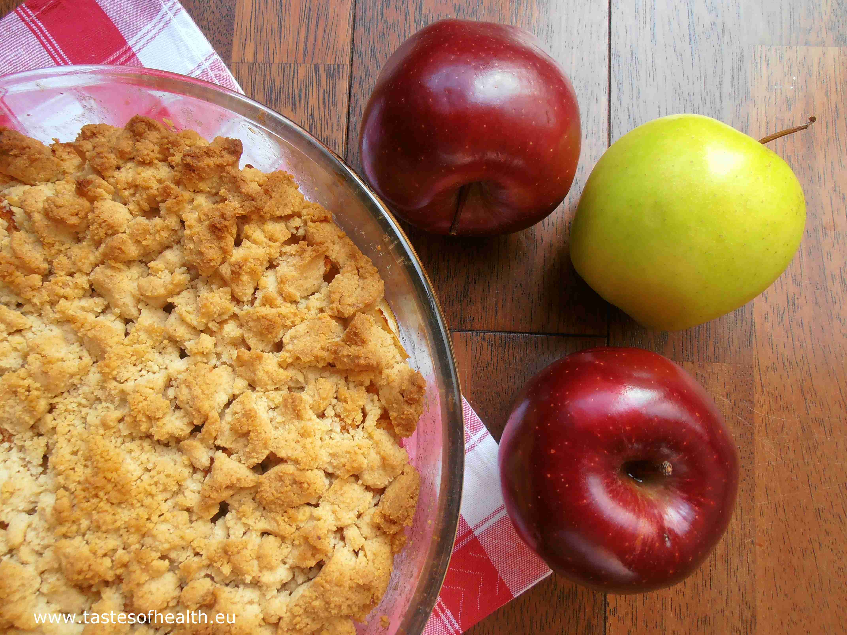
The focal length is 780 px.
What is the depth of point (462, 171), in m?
0.24
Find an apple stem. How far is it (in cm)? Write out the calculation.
Location: (788, 131)
Edges: (759, 142), (816, 119)
Size in pixels = √((816 - 759)² + (142 - 119)²) = 61 px
Real size ≈ 2.1 cm
Depth = focal length × real size / size in pixels = 780 × 2.1 / 61 = 26.9 cm
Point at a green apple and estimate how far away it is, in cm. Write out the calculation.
Location: (685, 221)
Edges: (572, 258), (799, 184)
Size in pixels = √((799 - 572)² + (258 - 184)²) = 239 px
Real size ≈ 7.5 cm
Depth = focal length × real size / size in pixels = 780 × 7.5 / 239 = 24.5 cm
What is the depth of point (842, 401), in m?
0.28
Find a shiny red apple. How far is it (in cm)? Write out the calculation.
Location: (617, 469)
Edges: (556, 362), (680, 579)
Size in pixels = √((680 - 556)² + (579 - 362)²) = 250 px
Real size ≈ 7.5 cm
Depth = focal length × real size / size in pixels = 780 × 7.5 / 250 = 23.4 cm
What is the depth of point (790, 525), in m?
0.27
